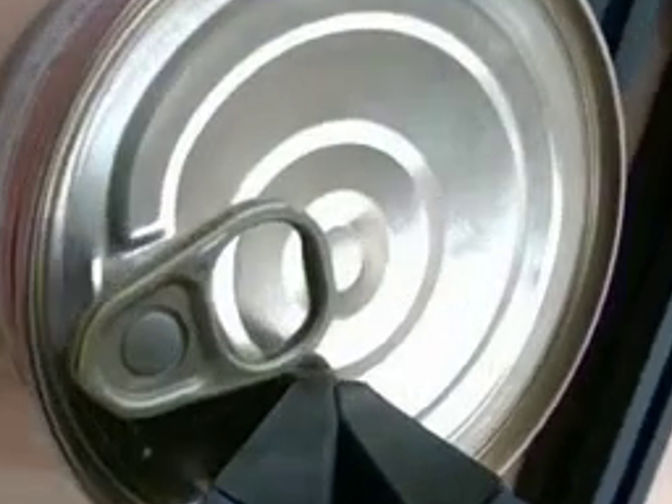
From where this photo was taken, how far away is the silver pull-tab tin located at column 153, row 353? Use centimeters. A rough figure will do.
10 centimeters
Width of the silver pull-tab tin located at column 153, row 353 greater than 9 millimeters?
yes
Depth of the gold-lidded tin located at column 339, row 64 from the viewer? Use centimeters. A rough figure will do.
11 centimeters
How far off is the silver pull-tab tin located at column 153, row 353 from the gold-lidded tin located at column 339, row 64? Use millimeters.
46 millimeters
